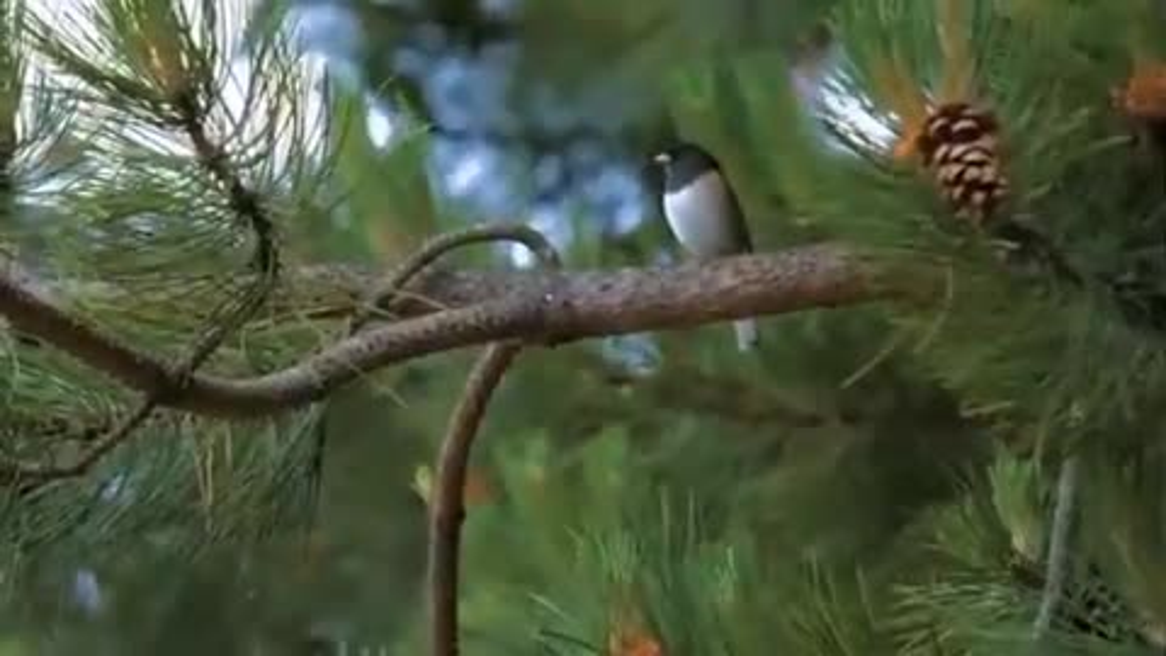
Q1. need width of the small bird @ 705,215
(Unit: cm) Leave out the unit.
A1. 5.2

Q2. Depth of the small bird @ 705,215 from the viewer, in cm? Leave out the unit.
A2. 249.8

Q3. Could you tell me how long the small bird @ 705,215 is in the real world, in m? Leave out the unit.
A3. 0.154

